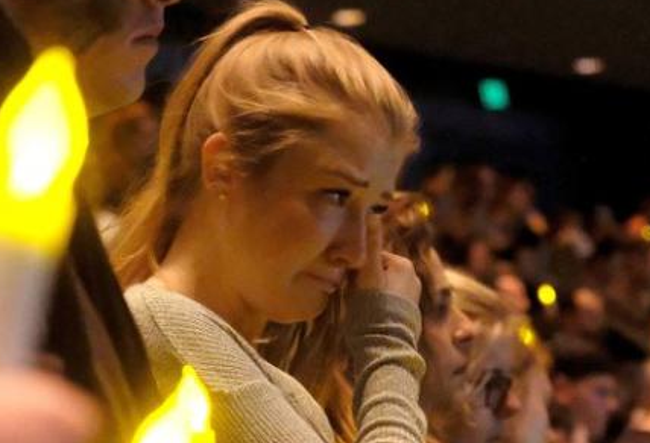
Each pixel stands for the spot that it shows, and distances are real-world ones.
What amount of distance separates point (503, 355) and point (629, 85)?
10804mm

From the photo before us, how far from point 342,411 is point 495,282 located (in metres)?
4.64

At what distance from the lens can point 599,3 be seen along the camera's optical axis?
1095 centimetres

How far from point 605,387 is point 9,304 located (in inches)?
209

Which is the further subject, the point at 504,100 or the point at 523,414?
the point at 504,100

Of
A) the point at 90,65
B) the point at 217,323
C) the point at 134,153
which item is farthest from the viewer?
the point at 134,153

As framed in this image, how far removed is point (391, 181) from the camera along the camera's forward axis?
1.96 metres

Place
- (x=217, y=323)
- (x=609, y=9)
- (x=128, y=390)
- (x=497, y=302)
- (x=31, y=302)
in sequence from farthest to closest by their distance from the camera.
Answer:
(x=609, y=9), (x=497, y=302), (x=217, y=323), (x=128, y=390), (x=31, y=302)

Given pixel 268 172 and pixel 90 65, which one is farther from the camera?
pixel 268 172

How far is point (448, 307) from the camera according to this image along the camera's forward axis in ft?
8.74

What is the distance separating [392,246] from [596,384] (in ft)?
11.0

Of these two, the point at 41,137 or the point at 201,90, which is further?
the point at 201,90

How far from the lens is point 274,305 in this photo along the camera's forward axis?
1871mm

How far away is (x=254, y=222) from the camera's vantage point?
1888mm

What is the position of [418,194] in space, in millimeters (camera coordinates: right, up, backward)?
(120, 34, -2706)

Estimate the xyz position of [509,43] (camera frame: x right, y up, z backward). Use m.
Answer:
(1.06, 1.02, -12.12)

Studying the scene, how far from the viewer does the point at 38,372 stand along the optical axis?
1013 millimetres

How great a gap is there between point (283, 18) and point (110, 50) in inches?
24.3

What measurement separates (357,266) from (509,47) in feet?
34.4

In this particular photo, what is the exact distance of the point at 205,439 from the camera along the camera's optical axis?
1051mm

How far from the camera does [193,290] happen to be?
189 centimetres

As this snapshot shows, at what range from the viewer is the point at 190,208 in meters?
1.97

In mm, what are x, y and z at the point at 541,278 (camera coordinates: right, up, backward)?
(873, -230, -8500)
